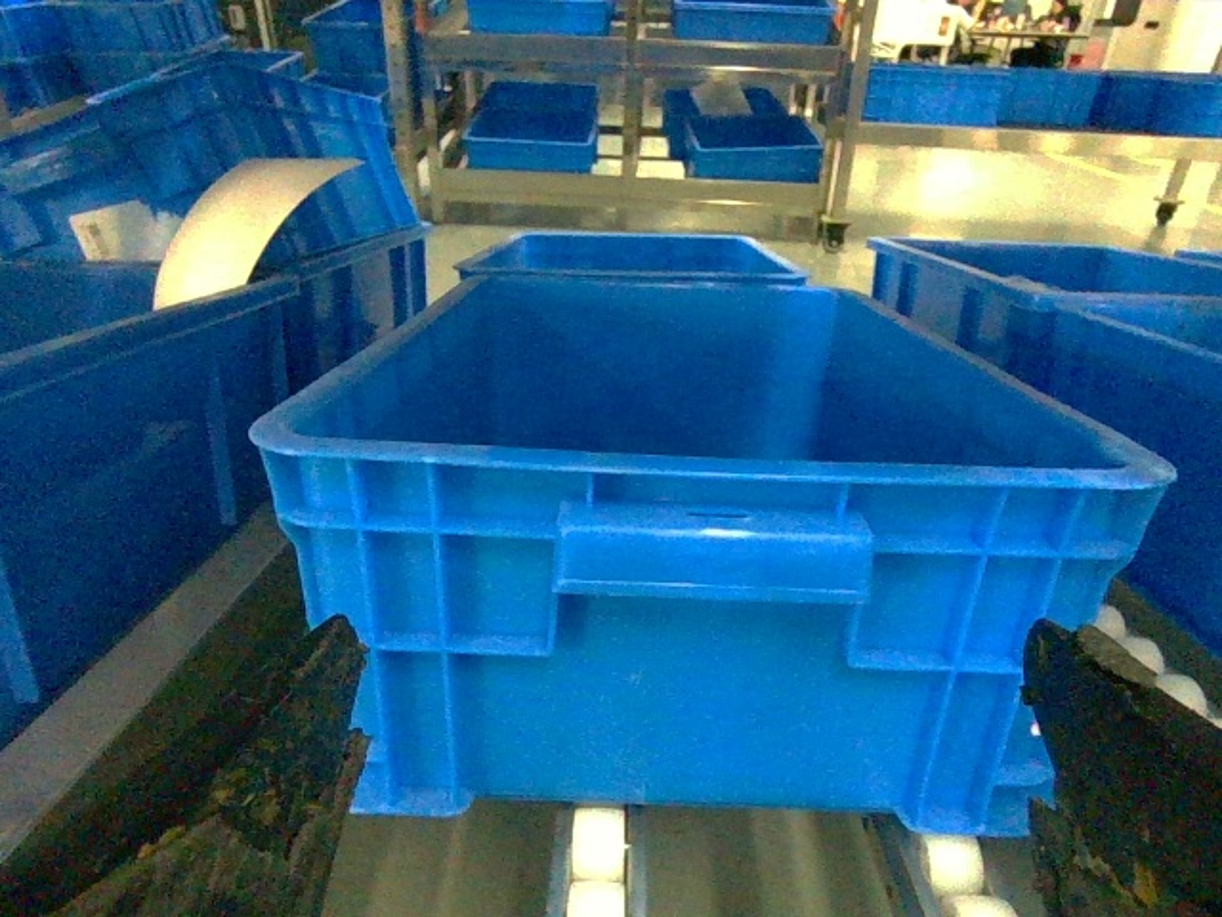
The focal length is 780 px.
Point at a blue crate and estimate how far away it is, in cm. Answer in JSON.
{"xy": [634, 526], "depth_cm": 24.4}
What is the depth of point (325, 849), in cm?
8.9
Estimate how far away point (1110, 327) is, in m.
0.527
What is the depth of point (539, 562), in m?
0.263
